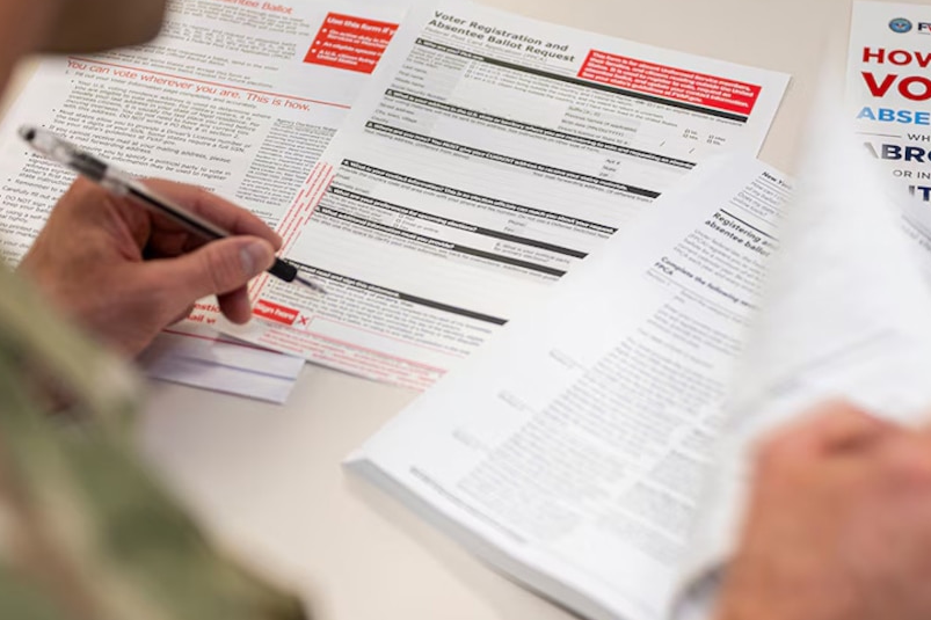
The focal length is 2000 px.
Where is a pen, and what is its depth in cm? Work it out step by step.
Pixel: (139, 194)
Edges: (21, 129), (324, 292)
Span in the image = sqrt((324 - 21)^2 + (292 - 129)^2) = 344 px
Actual span: about 13.3 cm
Distance from the camera = focal length * actual span / span in the image = 2000 * 13.3 / 344 = 77.3 cm
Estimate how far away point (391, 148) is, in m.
0.86
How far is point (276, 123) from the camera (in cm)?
87.4
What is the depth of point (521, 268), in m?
0.81
